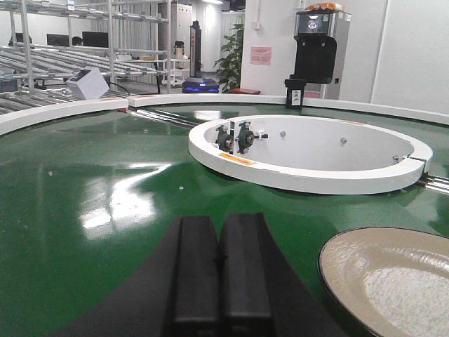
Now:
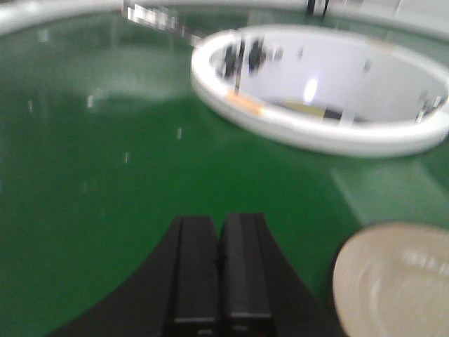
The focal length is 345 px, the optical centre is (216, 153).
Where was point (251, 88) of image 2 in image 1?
hidden
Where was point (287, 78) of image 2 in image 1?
[276, 154]
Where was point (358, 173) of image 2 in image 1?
[341, 206]
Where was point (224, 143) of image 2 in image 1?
[221, 191]
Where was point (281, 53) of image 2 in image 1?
[267, 133]
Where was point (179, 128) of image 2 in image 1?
[181, 183]
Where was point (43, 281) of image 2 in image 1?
[67, 288]
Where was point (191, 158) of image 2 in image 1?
[193, 202]
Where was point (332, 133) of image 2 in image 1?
[313, 175]
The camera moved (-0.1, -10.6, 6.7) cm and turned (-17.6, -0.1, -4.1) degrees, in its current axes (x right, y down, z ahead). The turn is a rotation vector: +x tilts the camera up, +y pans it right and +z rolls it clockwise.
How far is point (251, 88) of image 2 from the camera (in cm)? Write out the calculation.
In image 1: hidden, so can't triangulate
Depth by eye ≈ 101.6 cm
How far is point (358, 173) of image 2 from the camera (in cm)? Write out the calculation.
In image 1: (341, 206)
Lens distortion: small
With the camera's turn undone = (341, 206) rotated by (17.6, 0.1, 4.1) degrees = (341, 108)
Disparity in y = 108 − 173 = -65 px
Pixels from centre = 108 − 153 = -45 px
Depth = (focal length × move down − pixels from centre × move ahead) / disparity = (345 × (-10.6) − (-45) × 6.7) / (-65) = (-3657 − (-301.5)) / (-65) = -3355.5 / (-65) = 51.6 cm
